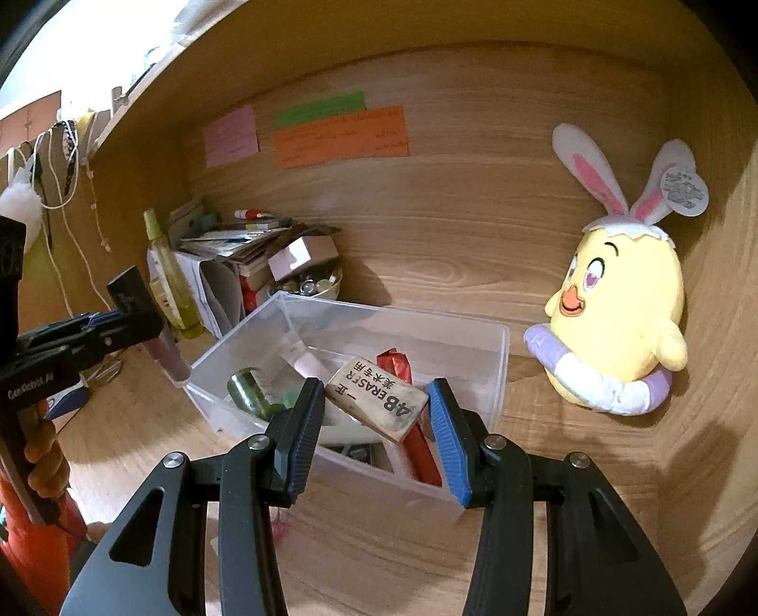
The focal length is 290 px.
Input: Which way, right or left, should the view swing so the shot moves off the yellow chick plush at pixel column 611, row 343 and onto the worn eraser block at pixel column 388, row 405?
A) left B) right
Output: A
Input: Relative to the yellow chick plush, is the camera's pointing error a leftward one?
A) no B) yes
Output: B
